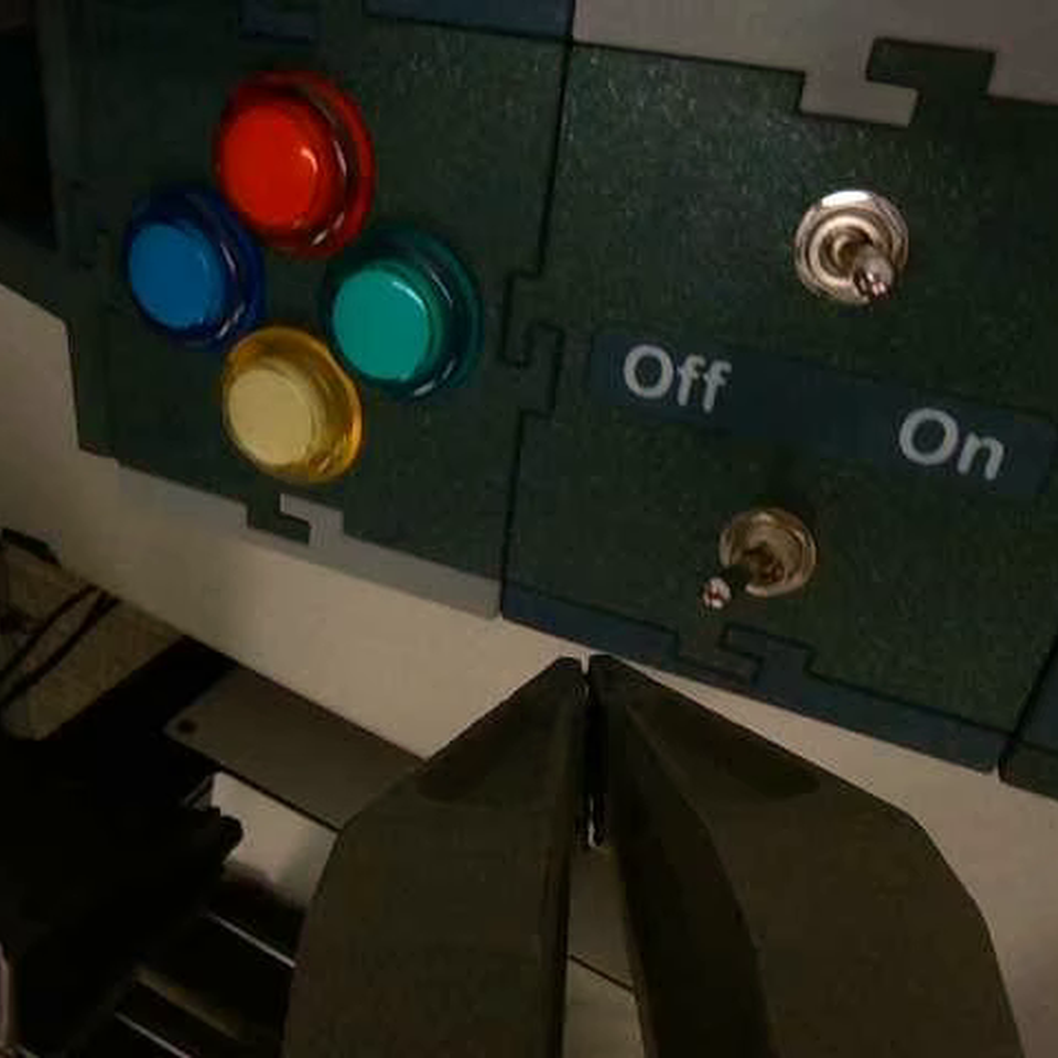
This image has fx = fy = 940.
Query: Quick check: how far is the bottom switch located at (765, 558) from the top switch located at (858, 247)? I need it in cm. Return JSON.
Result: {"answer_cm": 5.4}
